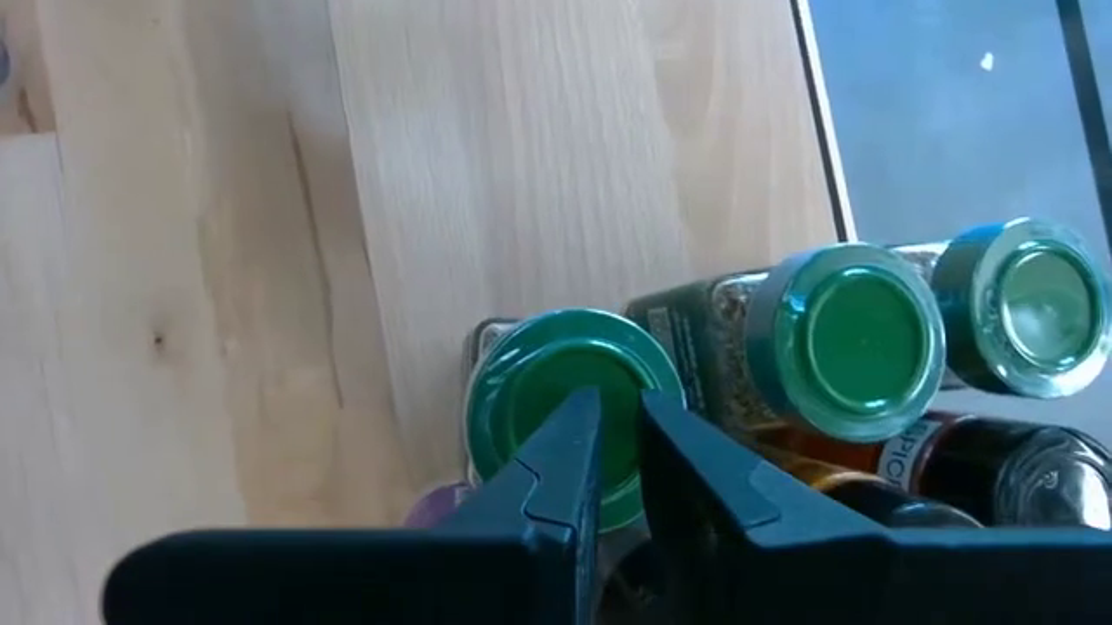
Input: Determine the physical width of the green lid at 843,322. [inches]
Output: Approx. 1.7 inches.
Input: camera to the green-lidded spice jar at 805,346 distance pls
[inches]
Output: Approx. 4.7 inches.
